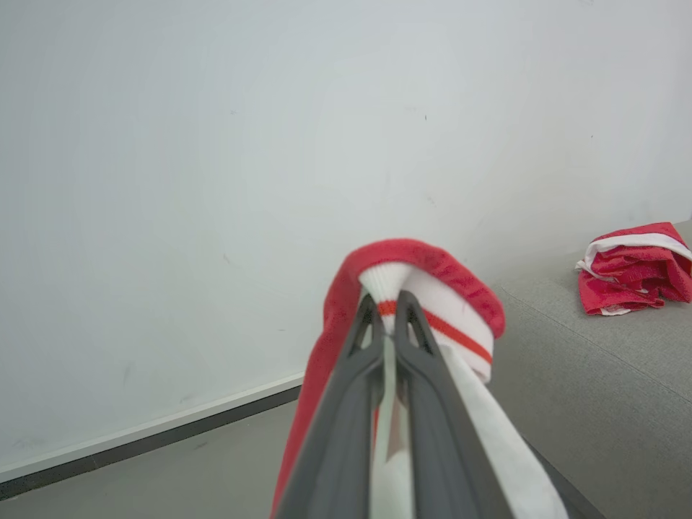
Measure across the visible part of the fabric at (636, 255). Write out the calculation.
Physical span ≈ 12.0 cm
Edges: (632, 228), (646, 307)
Span in the image = √((646 − 632)² + (307 − 228)²) = 80 px
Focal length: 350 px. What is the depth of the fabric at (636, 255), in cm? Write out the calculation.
Distance = focal length × physical span ÷ span in the image = 350 × 12.0 ÷ 80 = 52.5 cm
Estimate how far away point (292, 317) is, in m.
0.737
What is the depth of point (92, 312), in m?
0.559
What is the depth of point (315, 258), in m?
0.707
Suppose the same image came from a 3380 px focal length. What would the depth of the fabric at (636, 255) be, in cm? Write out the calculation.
Distance = focal length × physical span ÷ span in the image = 3380 × 12.0 ÷ 80 = 507.0 cm
